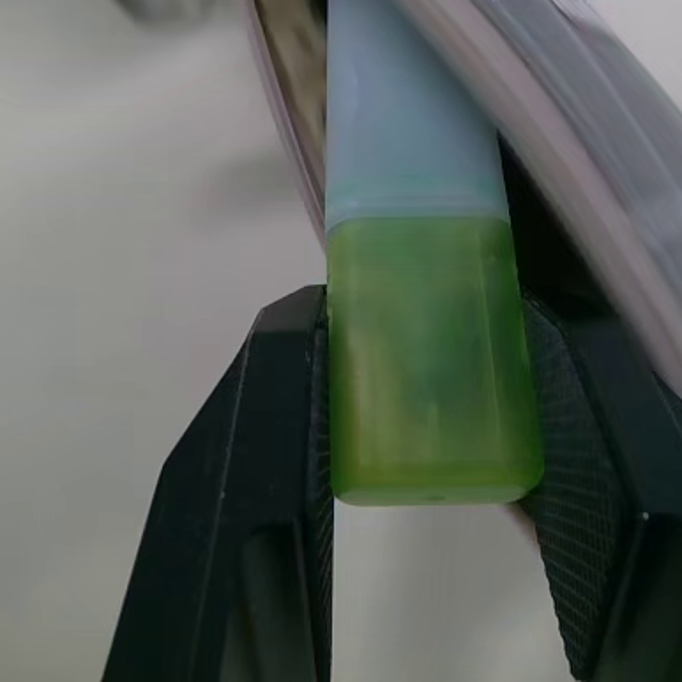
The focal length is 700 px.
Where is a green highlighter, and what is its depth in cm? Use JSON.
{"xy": [433, 407], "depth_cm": 8.1}
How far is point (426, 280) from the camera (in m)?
0.088
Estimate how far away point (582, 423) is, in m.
0.070
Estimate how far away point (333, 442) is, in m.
0.081
